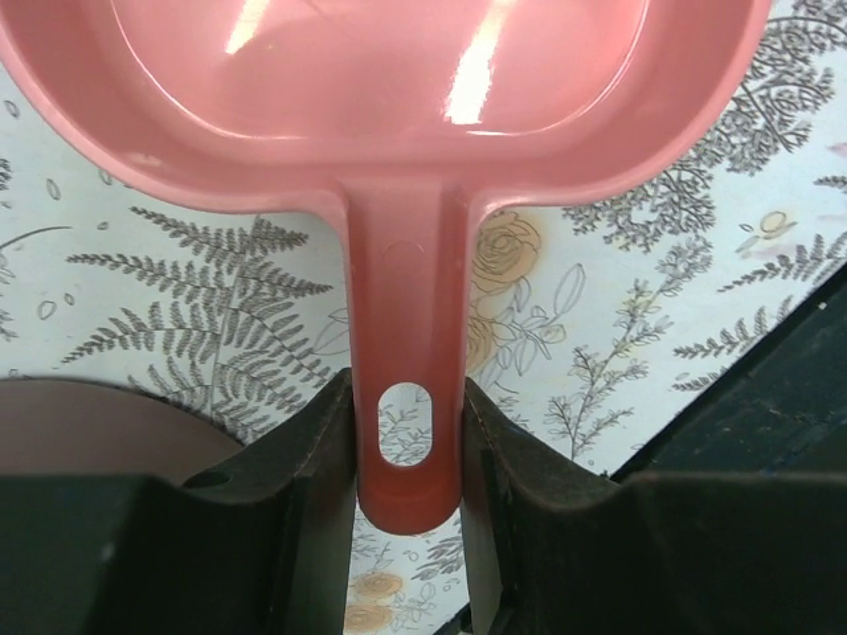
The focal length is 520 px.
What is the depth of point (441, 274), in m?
0.107
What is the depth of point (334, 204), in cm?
9.6
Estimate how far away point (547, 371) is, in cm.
19.8
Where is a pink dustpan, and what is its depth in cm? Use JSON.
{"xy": [399, 119], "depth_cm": 11.6}
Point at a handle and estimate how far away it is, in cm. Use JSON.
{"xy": [406, 245], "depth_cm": 10.4}
